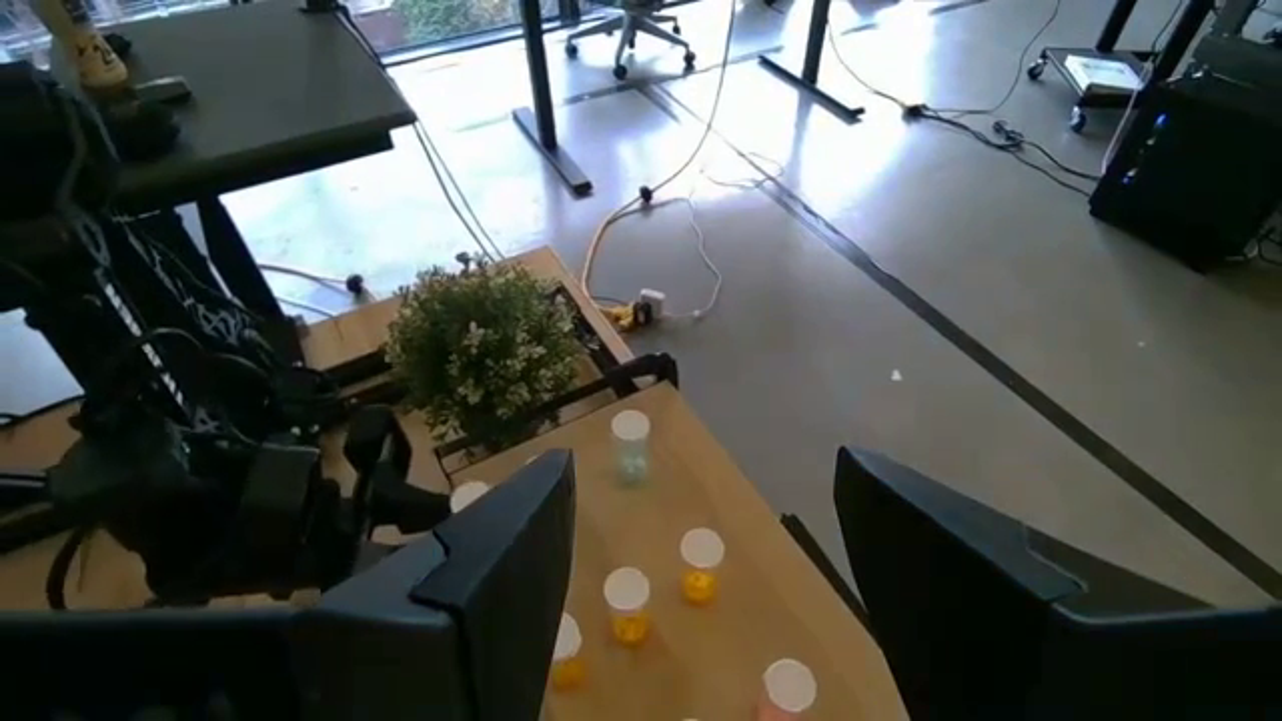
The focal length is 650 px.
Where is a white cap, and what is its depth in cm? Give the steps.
Location: (790, 679)
Opposite edges: (766, 685), (816, 685)
Apparent span = 816 - 766 = 50 px
True span ≈ 2.6 cm
Distance = focal length · true span / apparent span = 650 · 2.6 / 50 = 33.8 cm
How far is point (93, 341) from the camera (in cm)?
39.1
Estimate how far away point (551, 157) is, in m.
2.727
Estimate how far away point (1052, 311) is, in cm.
209.4
